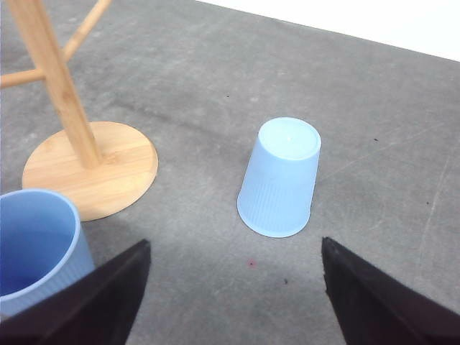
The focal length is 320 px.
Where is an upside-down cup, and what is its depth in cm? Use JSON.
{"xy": [280, 179], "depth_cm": 29.2}
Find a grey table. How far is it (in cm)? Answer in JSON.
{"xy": [374, 108], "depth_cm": 50.4}
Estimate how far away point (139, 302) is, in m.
0.113
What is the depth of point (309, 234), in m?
0.353
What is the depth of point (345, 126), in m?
0.471
